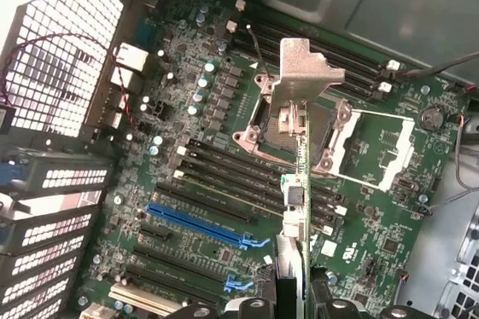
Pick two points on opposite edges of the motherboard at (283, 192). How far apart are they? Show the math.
True size ~ 29.6 cm
Edge pixels: (112, 135), (417, 237)
Size in the image = sqrt((417 - 112)**2 + (237 - 135)**2) = 322 px
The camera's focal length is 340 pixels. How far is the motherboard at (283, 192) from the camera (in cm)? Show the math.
Depth = focal length * true size / size in the image = 340 * 29.6 / 322 = 31.3 cm
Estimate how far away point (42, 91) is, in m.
0.21
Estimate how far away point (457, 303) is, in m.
0.32
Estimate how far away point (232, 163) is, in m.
0.31
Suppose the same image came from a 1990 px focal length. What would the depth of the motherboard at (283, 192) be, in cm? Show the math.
Depth = focal length * true size / size in the image = 1990 * 29.6 / 322 = 182.9 cm
